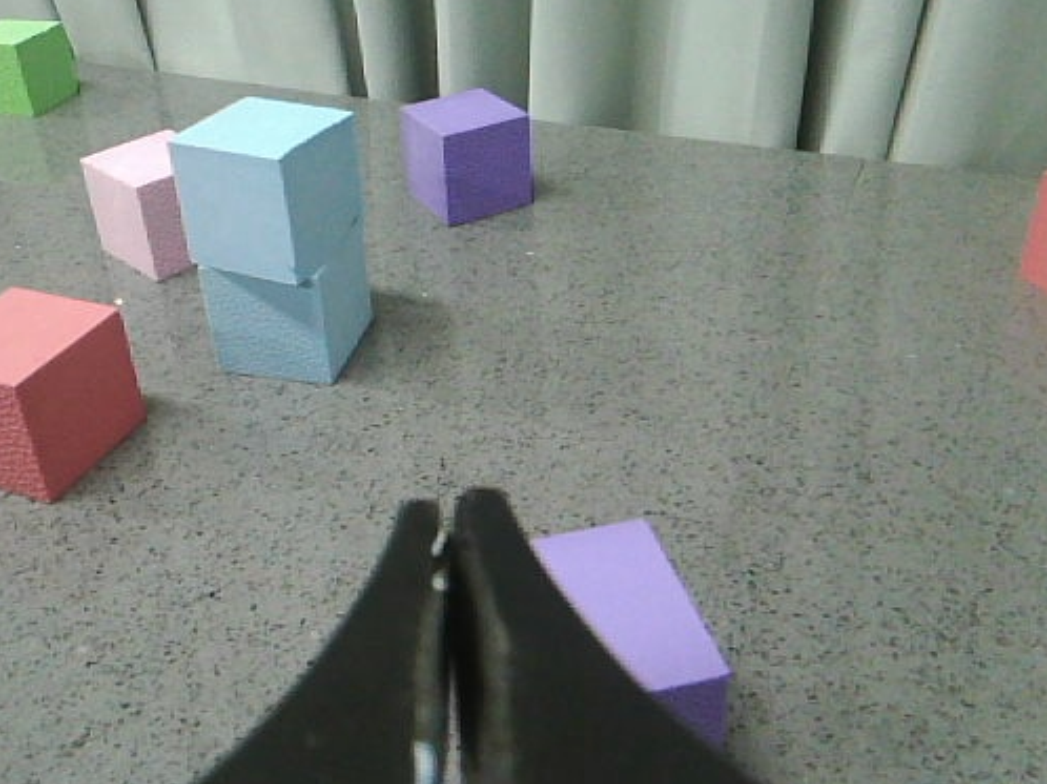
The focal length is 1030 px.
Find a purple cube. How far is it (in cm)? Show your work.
Pixel: (465, 141)
Endpoints: (460, 93), (478, 218)
Apparent size = sqrt((478 - 460)^2 + (218 - 93)^2) = 126 px
Physical size ≈ 8.0 cm
Depth = focal length * physical size / apparent size = 1030 * 8.0 / 126 = 65.4 cm
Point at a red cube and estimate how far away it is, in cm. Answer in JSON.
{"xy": [26, 387], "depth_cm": 40.6}
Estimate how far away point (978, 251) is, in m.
0.569
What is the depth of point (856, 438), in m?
0.439
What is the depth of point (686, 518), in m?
0.402
